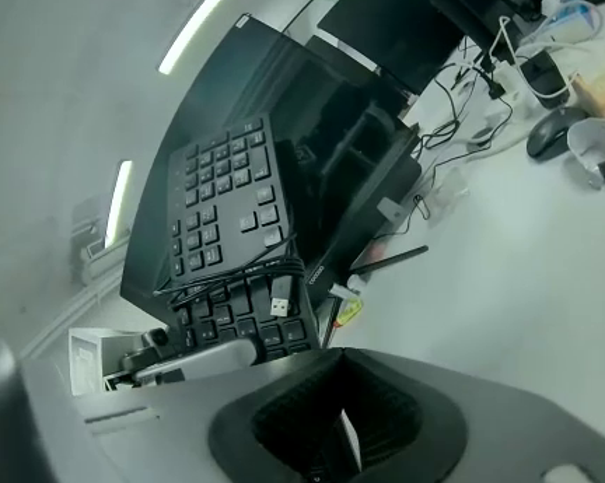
From the USB plug located at column 282, row 294 to point column 287, row 254 it is three centimetres.
From the keyboard located at column 233, row 228 to point column 523, row 245 it is thirty centimetres.
From point column 460, row 286 to point column 284, row 94 it is thirty-seven centimetres.
From point column 419, row 310 to point column 472, row 256 it is ten centimetres.
